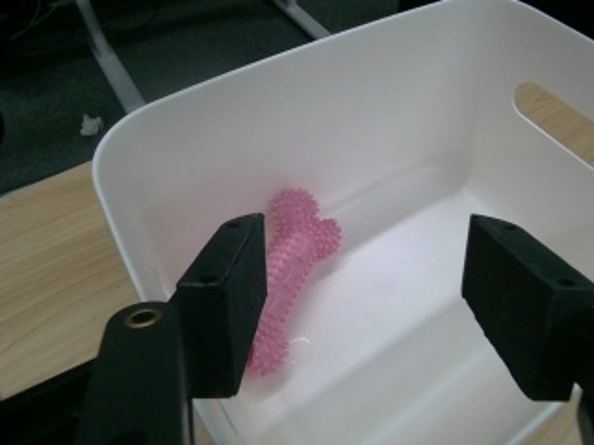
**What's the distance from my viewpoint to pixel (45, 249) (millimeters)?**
It's 309 millimeters away.

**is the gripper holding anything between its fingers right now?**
no, the gripper is open and there's nothing clamped between its fingers.

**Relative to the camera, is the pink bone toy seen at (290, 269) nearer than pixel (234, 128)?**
No

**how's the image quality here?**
it's a bit soft and grainy, with fairly dim lighting.

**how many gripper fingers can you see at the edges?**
there are two black gripper fingers in view.

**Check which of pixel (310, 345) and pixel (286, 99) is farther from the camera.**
Probably pixel (310, 345).

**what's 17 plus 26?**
it's 43

